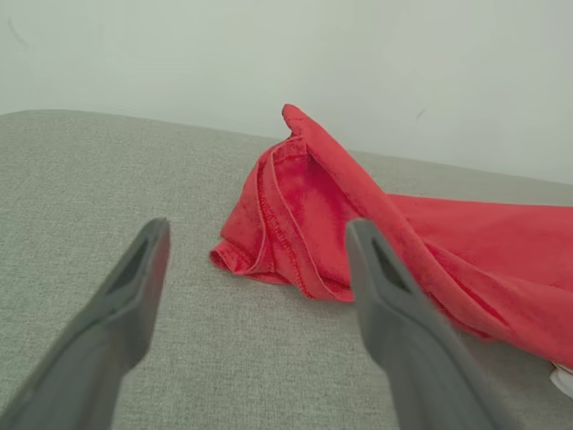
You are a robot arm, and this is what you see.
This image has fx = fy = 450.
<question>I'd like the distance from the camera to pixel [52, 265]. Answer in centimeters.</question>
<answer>roughly 28 cm</answer>
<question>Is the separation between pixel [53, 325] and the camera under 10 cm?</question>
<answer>no</answer>
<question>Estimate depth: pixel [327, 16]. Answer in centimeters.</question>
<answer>roughly 58 cm</answer>
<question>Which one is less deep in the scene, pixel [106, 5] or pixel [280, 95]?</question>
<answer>pixel [106, 5]</answer>
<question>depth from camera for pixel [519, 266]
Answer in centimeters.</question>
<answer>roughly 32 cm</answer>
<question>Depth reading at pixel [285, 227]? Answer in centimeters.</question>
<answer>roughly 29 cm</answer>
